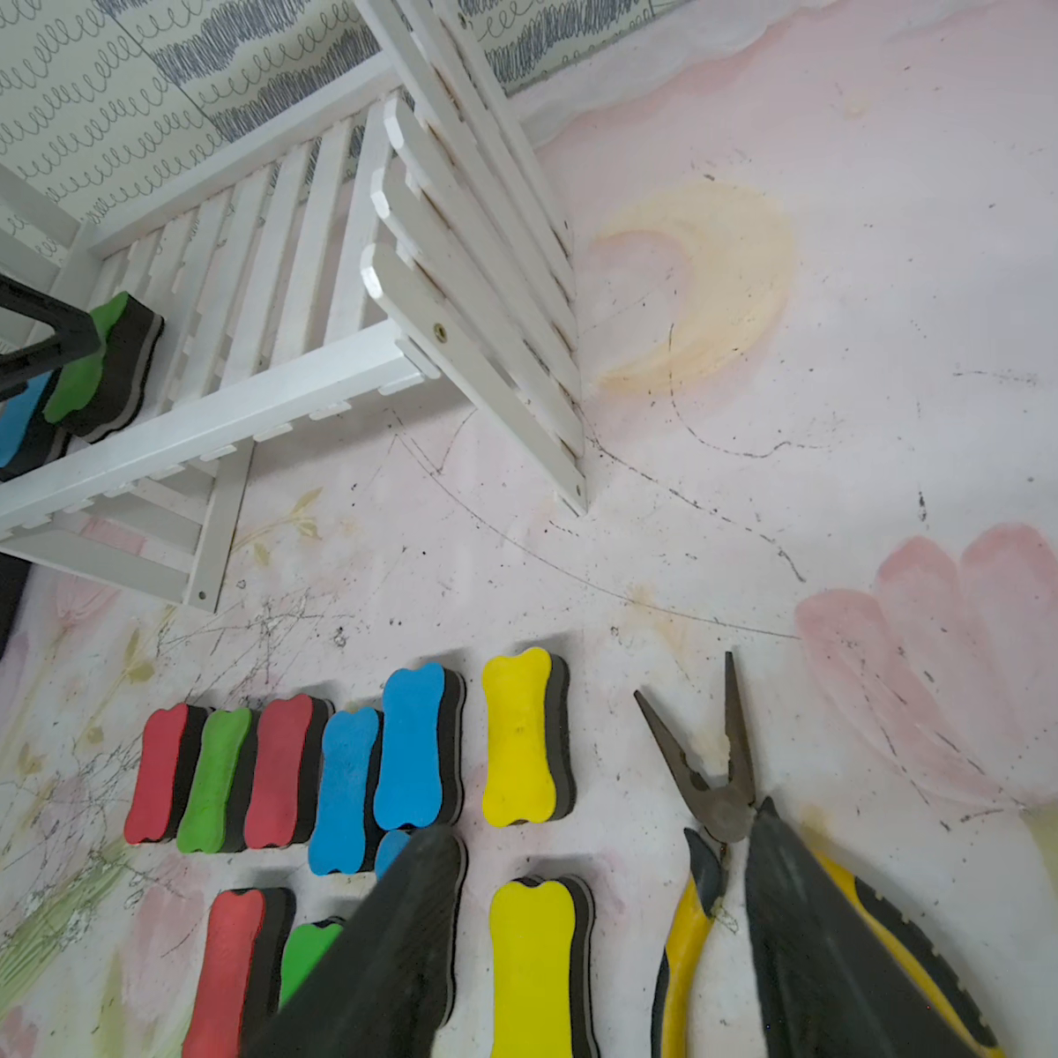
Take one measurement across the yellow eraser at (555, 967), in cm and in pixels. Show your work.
Physical span ≈ 3.8 cm
Edge pixels: (493, 968), (589, 967)
Span in pixels = √((589 − 493)² + (968 − 967)²) = 96 px
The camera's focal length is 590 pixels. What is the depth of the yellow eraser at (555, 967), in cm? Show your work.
Depth = focal length × physical span / span in pixels = 590 × 3.8 / 96 = 23.4 cm
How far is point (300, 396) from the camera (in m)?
0.224
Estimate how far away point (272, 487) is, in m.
0.446
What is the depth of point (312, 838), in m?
0.308
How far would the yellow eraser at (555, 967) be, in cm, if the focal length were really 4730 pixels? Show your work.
Depth = focal length × physical span / span in pixels = 4730 × 3.8 / 96 = 187.2 cm
